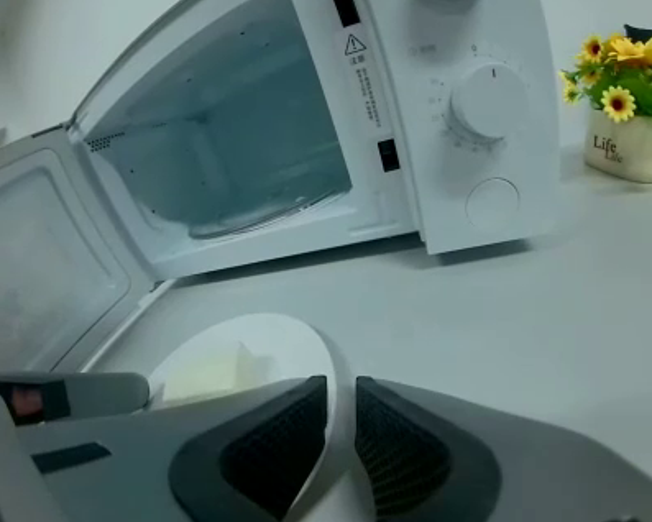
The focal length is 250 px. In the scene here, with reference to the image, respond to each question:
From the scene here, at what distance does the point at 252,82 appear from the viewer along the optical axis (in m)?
0.347

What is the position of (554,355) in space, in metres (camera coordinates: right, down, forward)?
(0.112, 0.048, 0.091)

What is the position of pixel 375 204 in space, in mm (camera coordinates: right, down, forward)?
(38, -44, 188)

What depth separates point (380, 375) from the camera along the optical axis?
0.412 feet

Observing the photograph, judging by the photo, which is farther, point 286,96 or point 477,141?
point 286,96

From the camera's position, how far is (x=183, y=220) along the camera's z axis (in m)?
0.358

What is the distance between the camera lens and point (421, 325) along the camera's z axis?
0.142 meters

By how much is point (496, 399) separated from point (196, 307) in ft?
0.913

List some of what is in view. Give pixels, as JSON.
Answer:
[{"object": "flowerpot", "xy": [628, 148]}]

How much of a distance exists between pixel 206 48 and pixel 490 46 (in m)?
0.217

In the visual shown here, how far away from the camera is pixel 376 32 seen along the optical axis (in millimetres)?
102

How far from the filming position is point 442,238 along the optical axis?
15.7 cm

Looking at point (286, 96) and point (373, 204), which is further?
point (286, 96)

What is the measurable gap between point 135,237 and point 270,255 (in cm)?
19.1

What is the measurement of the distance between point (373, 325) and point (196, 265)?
217 millimetres

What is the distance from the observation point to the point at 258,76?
332mm

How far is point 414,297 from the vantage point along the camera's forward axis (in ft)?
0.534

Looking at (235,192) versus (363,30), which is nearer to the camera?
(363,30)
